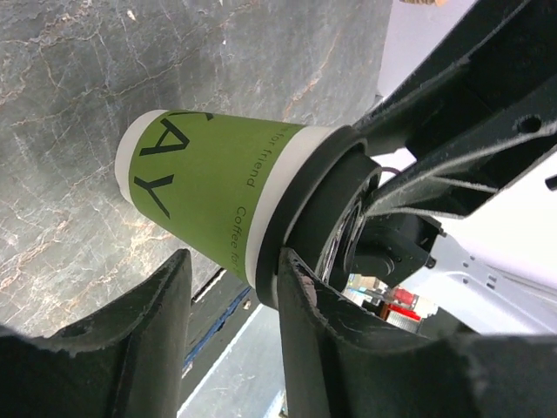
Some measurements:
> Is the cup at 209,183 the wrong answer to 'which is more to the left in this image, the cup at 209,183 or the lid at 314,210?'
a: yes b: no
b
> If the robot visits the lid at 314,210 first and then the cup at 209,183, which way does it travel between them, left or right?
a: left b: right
a
